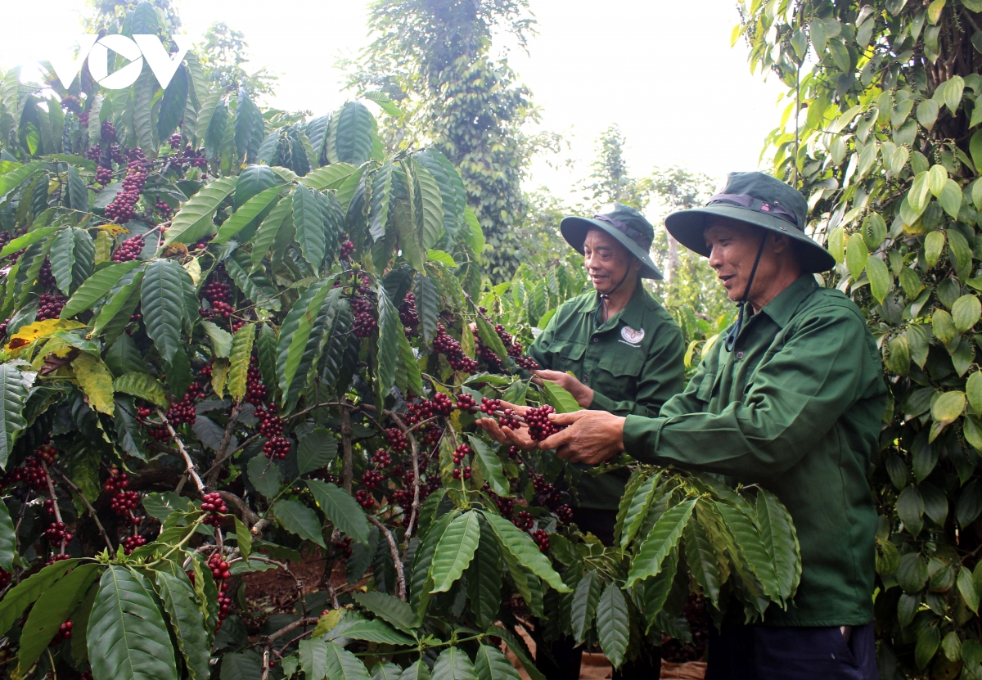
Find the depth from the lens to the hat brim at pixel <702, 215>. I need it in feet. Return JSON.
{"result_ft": 5.9}

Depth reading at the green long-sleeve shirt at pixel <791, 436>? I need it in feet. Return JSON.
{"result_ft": 4.7}

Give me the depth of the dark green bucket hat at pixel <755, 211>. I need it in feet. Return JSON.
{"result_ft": 5.5}

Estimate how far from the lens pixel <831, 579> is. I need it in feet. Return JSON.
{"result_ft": 4.9}

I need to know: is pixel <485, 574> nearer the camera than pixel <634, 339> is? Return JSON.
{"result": true}

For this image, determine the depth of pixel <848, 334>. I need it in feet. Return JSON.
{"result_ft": 4.9}

